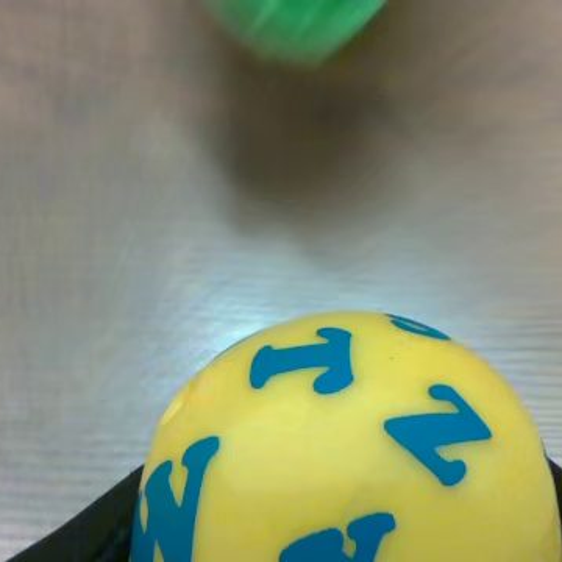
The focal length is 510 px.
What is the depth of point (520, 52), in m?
0.154
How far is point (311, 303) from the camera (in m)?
0.173
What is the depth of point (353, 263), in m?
0.170
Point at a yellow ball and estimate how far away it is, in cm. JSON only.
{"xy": [347, 450], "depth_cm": 6.0}
